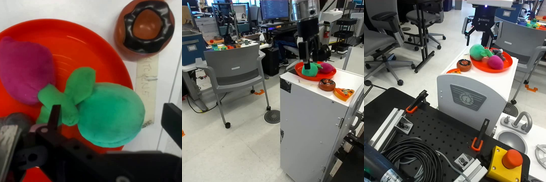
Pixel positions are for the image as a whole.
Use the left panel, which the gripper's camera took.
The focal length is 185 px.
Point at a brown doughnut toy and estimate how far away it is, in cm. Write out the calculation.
Pixel: (146, 26)
Opposite edges: (115, 29), (173, 29)
Size in pixels = 173 - 115 = 58 px
Actual size ≈ 5.8 cm
Depth = focal length * actual size / size in pixels = 185 * 5.8 / 58 = 18.5 cm
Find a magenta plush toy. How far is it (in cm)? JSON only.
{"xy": [24, 70], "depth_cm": 17.3}
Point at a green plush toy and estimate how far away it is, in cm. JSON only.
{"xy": [111, 116], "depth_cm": 15.9}
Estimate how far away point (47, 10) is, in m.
0.21
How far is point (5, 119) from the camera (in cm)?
18.5
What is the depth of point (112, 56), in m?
0.20
